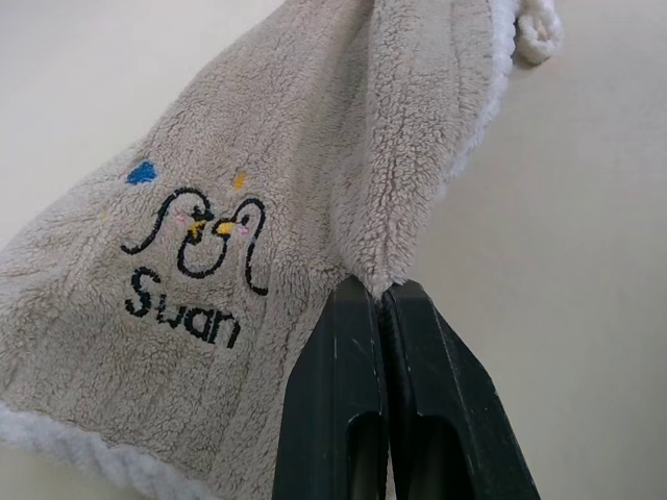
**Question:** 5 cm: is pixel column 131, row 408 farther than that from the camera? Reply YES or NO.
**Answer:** YES

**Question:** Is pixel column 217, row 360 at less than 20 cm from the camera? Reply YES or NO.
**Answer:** YES

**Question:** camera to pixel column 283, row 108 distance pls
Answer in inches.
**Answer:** Roughly 5.4 in.

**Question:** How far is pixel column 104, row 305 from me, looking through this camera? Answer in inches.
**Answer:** The camera is 4.4 in from pixel column 104, row 305.

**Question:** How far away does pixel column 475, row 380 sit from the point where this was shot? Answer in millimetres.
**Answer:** Around 63 mm.

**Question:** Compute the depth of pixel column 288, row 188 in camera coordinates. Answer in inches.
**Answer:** About 4.8 in.

